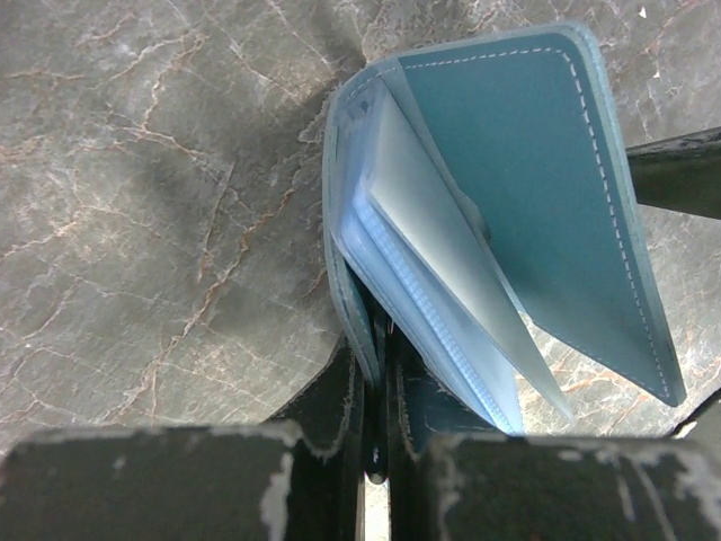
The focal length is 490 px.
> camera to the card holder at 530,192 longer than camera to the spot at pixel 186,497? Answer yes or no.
yes
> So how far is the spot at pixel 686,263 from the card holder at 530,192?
16.1 cm
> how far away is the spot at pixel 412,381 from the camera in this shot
9.6 cm
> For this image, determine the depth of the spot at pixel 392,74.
12.2 cm
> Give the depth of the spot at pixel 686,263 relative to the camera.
22.1 cm
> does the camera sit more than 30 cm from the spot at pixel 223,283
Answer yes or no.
no
